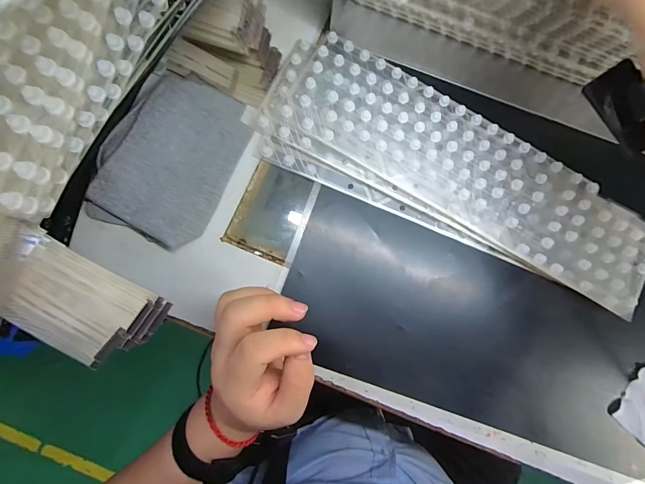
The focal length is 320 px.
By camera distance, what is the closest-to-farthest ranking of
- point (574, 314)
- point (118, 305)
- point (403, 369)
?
1. point (118, 305)
2. point (403, 369)
3. point (574, 314)

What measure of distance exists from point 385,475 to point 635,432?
0.251 m

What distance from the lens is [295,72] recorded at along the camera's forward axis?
1.081 ft

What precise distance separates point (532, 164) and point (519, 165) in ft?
0.069

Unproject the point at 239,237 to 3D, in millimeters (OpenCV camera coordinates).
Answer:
(-81, -4, 312)

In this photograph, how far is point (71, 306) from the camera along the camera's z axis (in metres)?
0.219

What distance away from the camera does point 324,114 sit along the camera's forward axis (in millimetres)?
320

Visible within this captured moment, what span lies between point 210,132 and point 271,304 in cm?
19.7

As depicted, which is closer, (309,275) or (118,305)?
(118,305)

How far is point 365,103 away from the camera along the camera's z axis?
0.327m

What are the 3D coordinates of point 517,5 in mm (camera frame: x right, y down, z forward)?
(182, -222, 302)

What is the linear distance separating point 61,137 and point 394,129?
0.270m

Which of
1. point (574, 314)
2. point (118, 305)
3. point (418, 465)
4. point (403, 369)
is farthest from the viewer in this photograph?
point (418, 465)

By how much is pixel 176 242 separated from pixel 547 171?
377 millimetres

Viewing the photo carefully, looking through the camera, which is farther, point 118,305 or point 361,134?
point 361,134

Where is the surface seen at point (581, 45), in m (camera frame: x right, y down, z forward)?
(0.259, -0.196, 0.323)

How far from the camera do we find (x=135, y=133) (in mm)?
303

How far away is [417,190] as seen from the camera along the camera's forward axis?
0.318 meters

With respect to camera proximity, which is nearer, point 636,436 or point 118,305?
point 118,305

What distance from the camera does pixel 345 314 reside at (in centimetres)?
30.6

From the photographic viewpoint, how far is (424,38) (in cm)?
36.9

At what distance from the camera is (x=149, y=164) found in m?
0.304

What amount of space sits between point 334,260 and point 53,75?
24.0cm
